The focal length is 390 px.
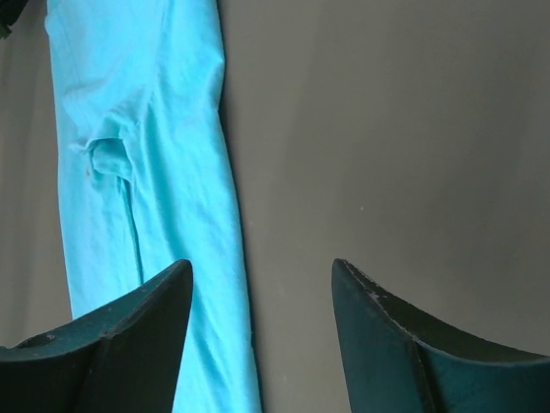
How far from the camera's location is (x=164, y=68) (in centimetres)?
28.2

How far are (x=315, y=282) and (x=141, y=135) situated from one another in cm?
17.5

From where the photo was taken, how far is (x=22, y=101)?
0.428 m

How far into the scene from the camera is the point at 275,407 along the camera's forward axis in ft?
0.773

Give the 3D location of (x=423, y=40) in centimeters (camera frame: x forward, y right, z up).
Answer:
(18.4, 7.0, 7.8)

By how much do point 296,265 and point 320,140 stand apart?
0.240ft

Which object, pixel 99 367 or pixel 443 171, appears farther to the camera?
pixel 443 171

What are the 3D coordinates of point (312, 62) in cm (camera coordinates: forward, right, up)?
(21.8, 2.1, 8.0)

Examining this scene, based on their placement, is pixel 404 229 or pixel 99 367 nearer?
pixel 99 367

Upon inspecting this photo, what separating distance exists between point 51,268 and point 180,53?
0.893ft

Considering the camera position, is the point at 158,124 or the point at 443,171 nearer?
the point at 443,171

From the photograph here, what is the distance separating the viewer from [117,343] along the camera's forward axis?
0.074m

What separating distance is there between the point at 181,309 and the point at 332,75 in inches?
5.83

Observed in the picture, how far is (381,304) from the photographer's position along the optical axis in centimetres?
9.9

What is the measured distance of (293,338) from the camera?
0.750 ft

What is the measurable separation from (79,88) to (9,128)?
0.576ft

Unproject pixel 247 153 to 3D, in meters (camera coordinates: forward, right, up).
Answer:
(0.245, -0.017, 0.034)

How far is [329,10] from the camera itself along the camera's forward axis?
0.212 metres

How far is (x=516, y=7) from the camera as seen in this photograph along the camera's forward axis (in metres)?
0.163

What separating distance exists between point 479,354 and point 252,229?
18.5cm

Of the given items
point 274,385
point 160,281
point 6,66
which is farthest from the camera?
point 6,66

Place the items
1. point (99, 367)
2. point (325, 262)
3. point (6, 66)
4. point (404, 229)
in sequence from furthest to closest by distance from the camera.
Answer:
point (6, 66), point (325, 262), point (404, 229), point (99, 367)

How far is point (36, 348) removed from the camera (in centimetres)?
6.6
